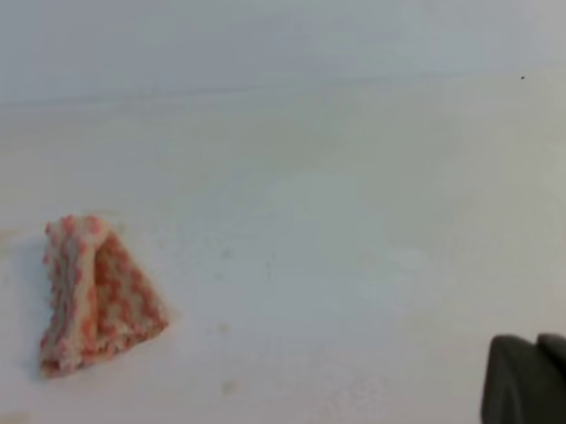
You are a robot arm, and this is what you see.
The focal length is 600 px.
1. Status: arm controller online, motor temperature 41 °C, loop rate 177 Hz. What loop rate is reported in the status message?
177 Hz
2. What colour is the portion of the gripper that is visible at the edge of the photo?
The visible portion of the gripper is black.
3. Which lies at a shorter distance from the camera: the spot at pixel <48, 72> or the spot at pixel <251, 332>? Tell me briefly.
The spot at pixel <251, 332>, it seems.
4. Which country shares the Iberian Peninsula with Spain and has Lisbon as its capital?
The country is Portugal.
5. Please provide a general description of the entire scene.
The photo shows a pale, mostly empty surface with a crumpled, patterned cloth in reddish and pinkish tones lying on the left. A few faint spots are visible on the surface. Part of a dark gripper appears in the lower right corner.
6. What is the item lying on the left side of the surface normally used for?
It is normally used for wiping or cleaning surfaces.
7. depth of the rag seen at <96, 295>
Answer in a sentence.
That's 35.0 centimetres.
